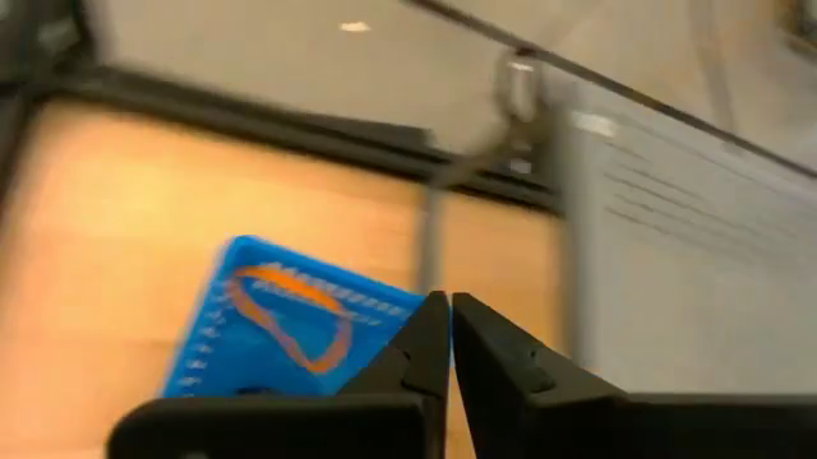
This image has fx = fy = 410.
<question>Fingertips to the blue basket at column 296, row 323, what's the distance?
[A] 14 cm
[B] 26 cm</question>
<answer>A</answer>
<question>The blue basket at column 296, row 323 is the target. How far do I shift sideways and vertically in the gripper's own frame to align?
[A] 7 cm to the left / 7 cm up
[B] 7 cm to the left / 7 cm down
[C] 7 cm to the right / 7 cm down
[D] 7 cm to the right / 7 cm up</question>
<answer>B</answer>
